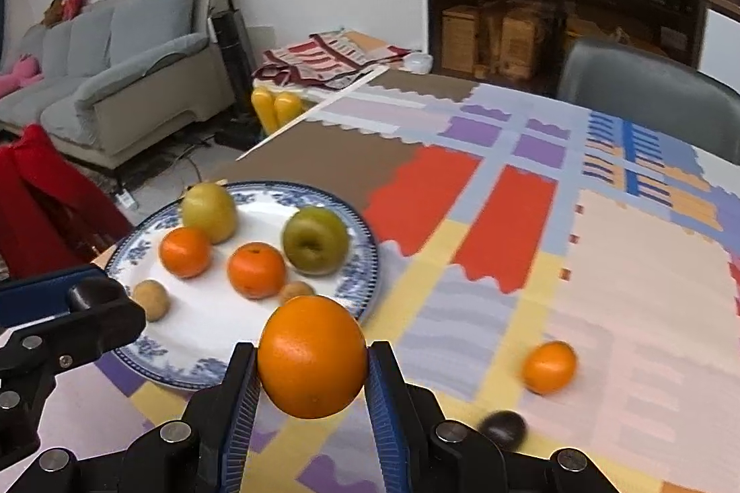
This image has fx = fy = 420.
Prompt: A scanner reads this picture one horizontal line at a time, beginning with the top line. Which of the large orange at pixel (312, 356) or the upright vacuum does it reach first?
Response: the upright vacuum

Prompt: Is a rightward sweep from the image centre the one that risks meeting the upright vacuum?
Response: no

